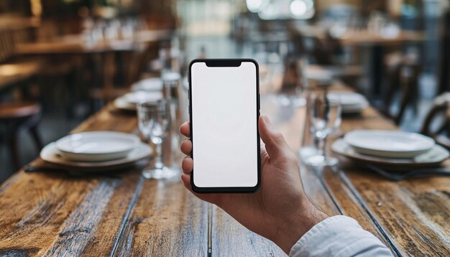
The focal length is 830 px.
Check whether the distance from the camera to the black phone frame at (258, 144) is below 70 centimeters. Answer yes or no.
no

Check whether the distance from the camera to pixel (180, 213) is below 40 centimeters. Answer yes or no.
no

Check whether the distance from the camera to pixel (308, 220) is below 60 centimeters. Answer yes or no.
no

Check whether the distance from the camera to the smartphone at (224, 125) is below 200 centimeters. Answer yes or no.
yes

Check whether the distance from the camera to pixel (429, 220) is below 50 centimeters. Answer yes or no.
no

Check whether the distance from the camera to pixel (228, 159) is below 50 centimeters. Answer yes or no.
no

